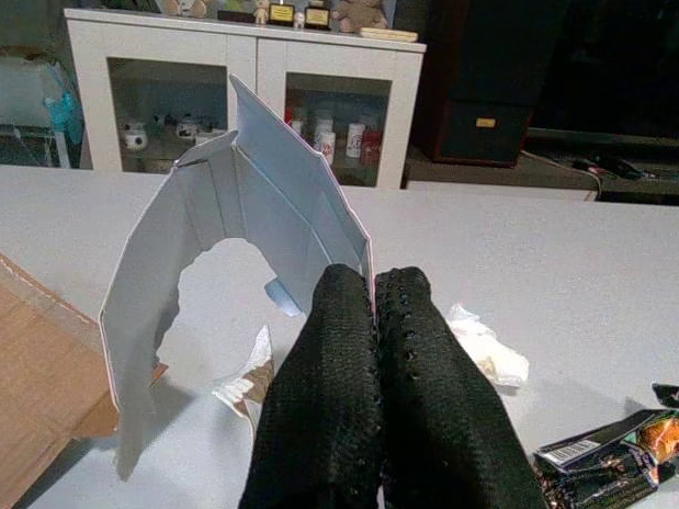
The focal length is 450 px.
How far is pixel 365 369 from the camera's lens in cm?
6.4

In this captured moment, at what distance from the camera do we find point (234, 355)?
31.2cm

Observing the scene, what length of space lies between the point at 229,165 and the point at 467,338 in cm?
25.5

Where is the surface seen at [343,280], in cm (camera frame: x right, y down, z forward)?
(0.1, 0.5, 8.4)

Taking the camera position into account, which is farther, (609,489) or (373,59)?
(373,59)

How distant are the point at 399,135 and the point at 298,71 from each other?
0.270 metres

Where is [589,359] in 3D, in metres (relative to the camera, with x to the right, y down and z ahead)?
(0.193, 0.081, 0.350)

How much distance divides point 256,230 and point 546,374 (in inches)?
10.04

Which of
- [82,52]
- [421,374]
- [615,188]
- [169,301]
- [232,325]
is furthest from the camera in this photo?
[615,188]

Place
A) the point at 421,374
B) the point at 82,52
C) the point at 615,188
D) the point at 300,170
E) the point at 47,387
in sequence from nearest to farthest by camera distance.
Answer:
the point at 421,374
the point at 300,170
the point at 47,387
the point at 82,52
the point at 615,188

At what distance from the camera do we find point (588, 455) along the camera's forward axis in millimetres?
240

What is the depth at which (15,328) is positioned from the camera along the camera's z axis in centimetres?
23.6

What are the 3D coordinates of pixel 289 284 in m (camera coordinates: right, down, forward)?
(-0.022, 0.013, 0.194)

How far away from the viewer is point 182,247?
17.7 centimetres

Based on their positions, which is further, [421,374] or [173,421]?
[173,421]

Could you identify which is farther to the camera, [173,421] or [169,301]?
[173,421]

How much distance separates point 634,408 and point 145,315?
319mm

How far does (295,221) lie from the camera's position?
15.4cm

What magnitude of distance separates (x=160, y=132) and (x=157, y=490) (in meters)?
0.944

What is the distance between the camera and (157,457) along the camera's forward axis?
23.7cm

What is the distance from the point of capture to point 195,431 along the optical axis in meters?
0.254

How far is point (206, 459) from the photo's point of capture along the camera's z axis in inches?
9.43

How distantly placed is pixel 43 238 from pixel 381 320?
459 millimetres
